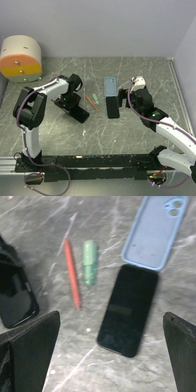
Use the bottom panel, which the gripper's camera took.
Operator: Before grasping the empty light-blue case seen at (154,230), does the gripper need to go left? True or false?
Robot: False
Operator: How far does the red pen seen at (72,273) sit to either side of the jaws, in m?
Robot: left 0.079
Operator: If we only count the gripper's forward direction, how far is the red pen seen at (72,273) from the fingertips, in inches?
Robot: 6.1
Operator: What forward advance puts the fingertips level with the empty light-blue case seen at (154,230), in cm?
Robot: 21.0
